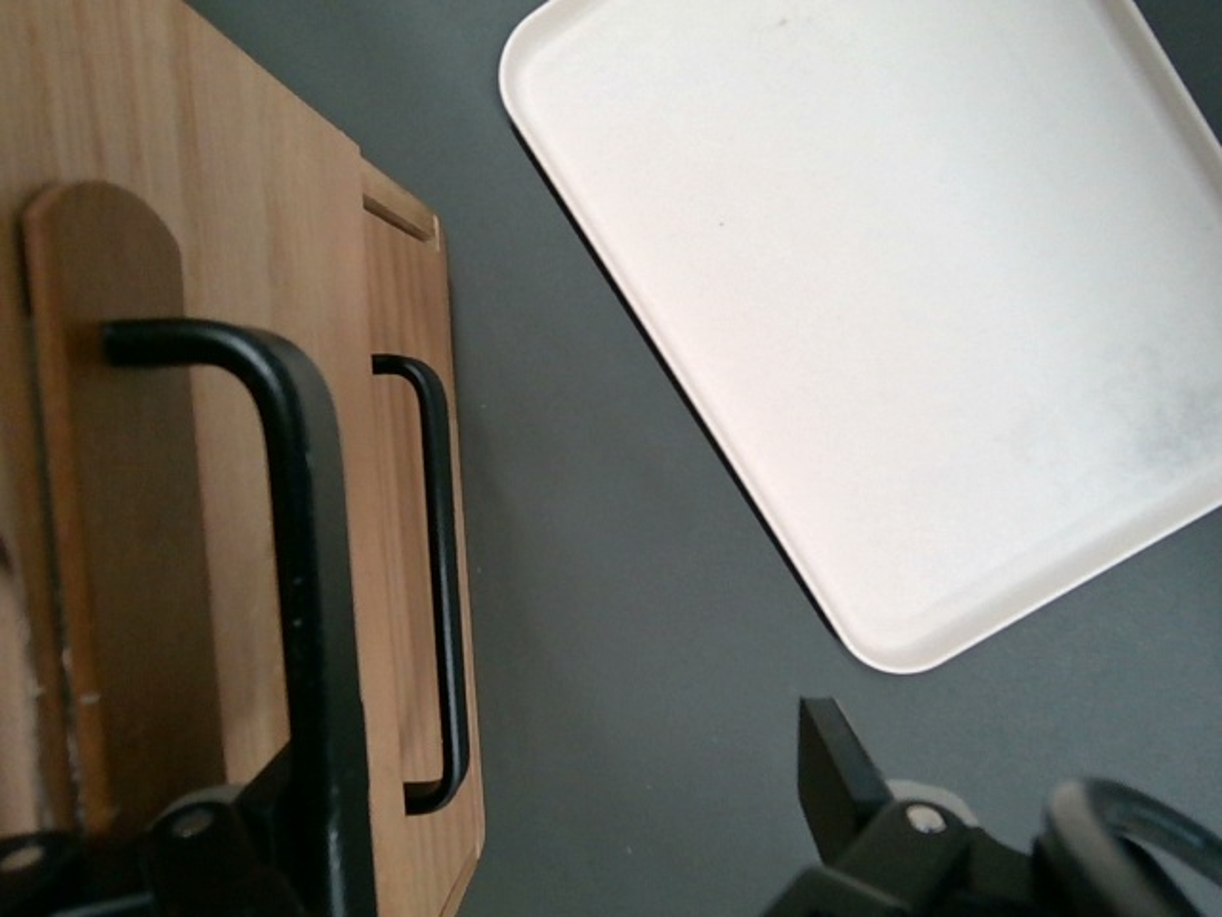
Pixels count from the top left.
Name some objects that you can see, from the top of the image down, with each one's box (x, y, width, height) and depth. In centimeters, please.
- white tray: [500, 0, 722, 672]; 36.1 cm
- wooden cabinet: [0, 0, 483, 915]; 12.7 cm

